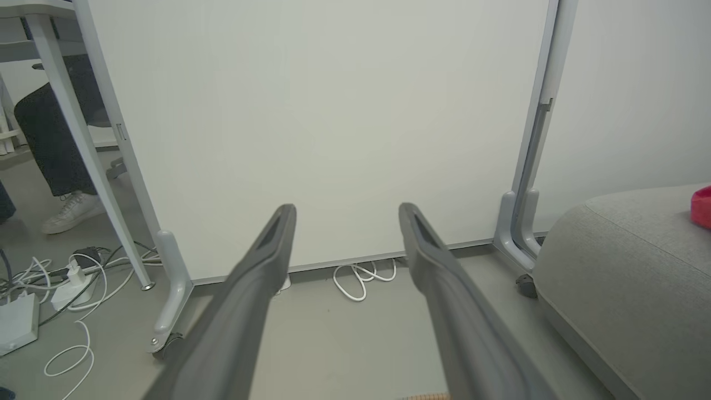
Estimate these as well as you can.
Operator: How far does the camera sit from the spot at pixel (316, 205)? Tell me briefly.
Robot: 721 mm from the camera.
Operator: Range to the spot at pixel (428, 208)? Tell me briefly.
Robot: 783 mm from the camera.
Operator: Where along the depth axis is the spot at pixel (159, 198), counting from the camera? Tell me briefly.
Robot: 643 mm, roughly.
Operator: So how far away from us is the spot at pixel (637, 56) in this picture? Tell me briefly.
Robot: 693 mm or so.
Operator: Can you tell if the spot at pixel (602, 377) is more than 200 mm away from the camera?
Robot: yes
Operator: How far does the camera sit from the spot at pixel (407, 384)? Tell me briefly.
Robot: It's 557 mm away.
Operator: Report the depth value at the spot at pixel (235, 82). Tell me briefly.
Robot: Depth: 570 mm.
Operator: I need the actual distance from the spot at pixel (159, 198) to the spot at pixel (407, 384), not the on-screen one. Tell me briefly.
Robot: Looks like 701 mm.
